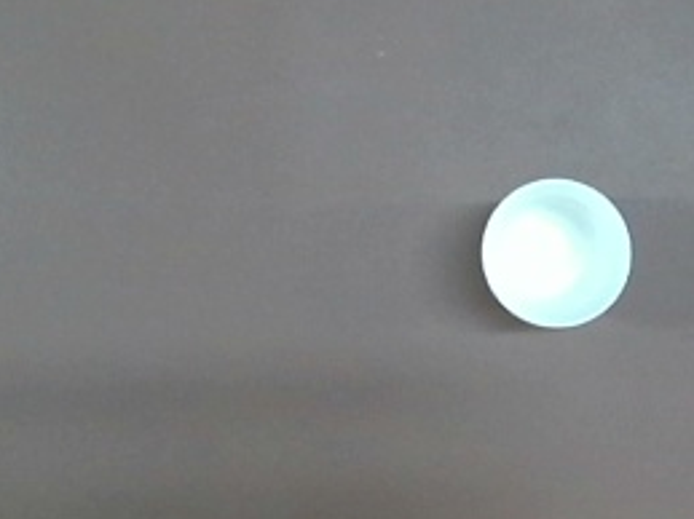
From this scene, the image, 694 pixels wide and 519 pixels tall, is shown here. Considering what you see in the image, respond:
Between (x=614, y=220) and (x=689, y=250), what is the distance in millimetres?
76

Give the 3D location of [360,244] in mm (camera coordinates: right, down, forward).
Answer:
(9, -8, 618)

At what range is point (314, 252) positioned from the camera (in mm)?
622

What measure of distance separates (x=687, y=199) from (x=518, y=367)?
0.460ft

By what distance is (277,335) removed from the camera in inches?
24.66

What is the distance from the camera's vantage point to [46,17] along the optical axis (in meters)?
0.639

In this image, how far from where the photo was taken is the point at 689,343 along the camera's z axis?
0.592 metres

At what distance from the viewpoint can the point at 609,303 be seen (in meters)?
0.541

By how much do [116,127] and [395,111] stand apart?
0.163 meters

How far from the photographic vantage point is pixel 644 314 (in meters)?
0.595

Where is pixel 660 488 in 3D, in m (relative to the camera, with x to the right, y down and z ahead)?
(0.188, 0.137, 0.596)

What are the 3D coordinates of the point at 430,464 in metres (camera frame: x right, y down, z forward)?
(0.050, 0.123, 0.616)

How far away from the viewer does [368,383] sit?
0.619 meters

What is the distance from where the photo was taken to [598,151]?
596 mm

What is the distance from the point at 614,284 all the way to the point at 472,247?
97 mm

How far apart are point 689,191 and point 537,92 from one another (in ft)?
0.348

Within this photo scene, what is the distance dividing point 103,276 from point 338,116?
0.554 ft

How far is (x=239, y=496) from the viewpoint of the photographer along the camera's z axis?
632mm
